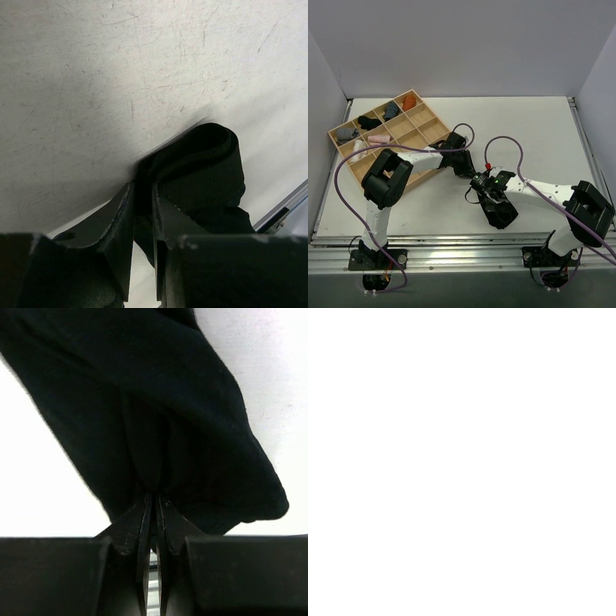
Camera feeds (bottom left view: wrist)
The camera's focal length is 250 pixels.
In this image, the depth of the point at column 208, row 370 is roughly 11.8cm.
In camera coordinates, the black fabric at column 162, row 404 has a depth of 12.4cm.
In camera coordinates, the point at column 101, row 572 has a depth of 3.9cm.
The extra depth of the point at column 157, row 498 over the point at column 136, row 528 is 4.7cm.
From where the picture was taken, the point at column 284, row 446 is about 17.0cm away.
